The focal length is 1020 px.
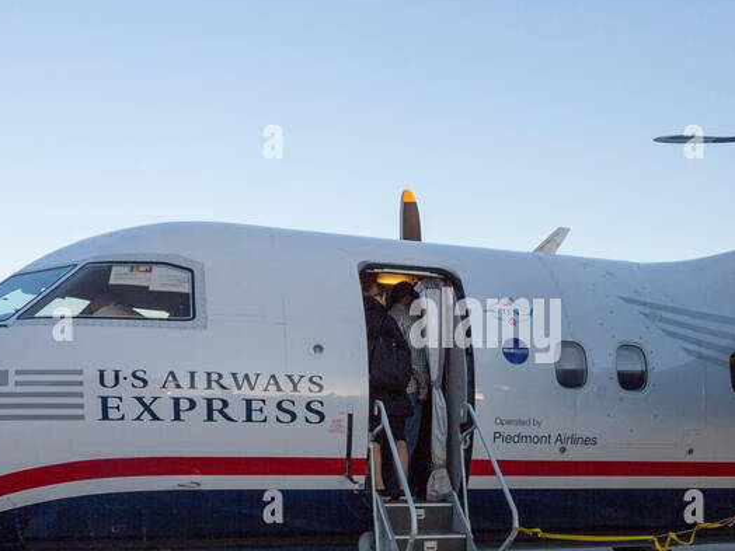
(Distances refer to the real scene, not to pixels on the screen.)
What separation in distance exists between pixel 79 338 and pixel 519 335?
11.9 ft

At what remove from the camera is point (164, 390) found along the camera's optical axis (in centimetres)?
791

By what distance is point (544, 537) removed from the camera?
859cm

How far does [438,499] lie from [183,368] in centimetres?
243

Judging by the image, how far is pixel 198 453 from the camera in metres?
7.92

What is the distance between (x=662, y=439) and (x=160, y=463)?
4.40 meters

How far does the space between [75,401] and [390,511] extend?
2.50m

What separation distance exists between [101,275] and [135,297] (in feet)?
1.07

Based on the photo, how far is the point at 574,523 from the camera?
8.72m

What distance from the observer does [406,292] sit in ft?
31.9

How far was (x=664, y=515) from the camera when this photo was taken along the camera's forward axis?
8997mm

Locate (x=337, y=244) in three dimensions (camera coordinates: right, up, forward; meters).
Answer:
(-0.24, 0.25, 9.06)

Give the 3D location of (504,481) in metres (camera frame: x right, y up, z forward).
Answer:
(1.06, -1.60, 7.73)

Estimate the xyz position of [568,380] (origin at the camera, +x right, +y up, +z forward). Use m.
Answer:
(1.79, -0.93, 8.88)

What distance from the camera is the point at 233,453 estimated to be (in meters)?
7.97

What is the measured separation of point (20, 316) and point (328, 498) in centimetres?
273

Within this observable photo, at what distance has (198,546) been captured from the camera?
318 inches

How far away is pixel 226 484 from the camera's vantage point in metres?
7.97
